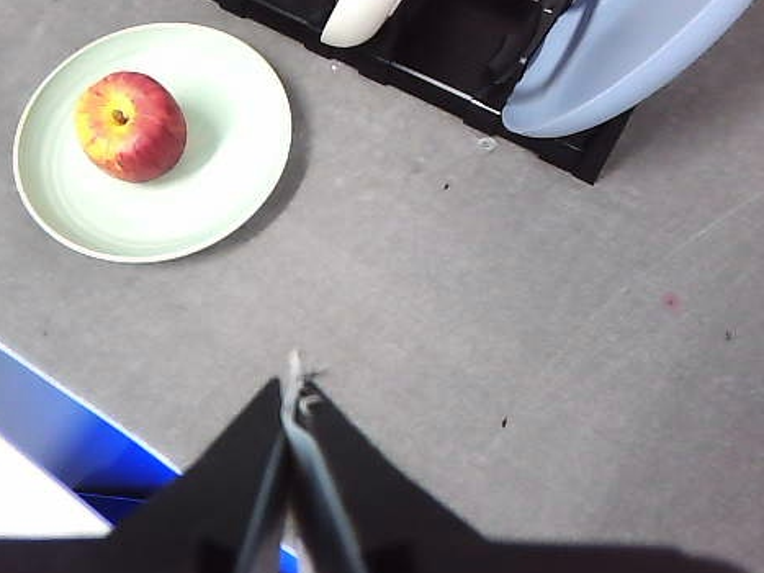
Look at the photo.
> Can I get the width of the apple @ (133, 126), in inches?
3.0 inches
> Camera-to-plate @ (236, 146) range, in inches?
21.3 inches
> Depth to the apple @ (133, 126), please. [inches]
18.8 inches
